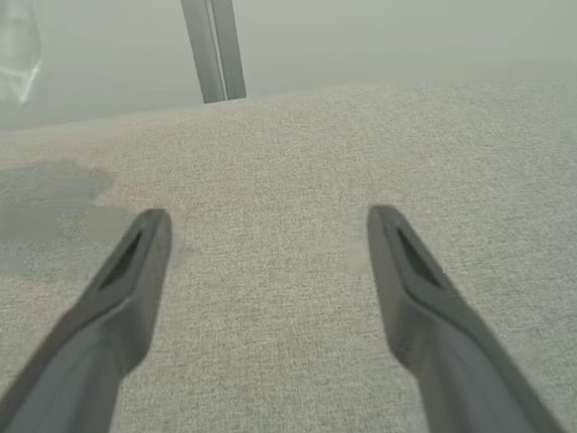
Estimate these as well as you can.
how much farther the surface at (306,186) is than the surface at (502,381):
0.282 metres
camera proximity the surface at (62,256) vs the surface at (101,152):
The surface at (62,256)
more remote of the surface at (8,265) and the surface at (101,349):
The surface at (8,265)
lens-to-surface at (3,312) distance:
0.278 metres
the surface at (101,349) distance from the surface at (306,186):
0.285 metres
